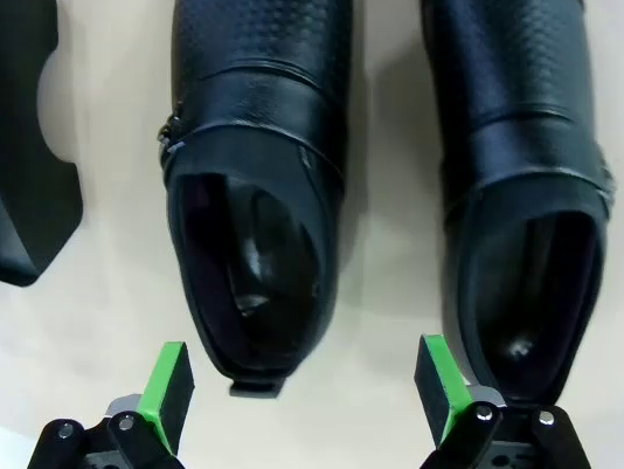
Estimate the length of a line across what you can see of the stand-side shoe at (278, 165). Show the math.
Real size ≈ 7.0 cm
Endpoints: (162, 160), (345, 168)
Size in pixels = √((345 − 162)² + (168 − 160)²) = 183 px
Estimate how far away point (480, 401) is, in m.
0.094
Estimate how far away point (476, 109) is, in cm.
14.7
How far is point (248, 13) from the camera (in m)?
0.152
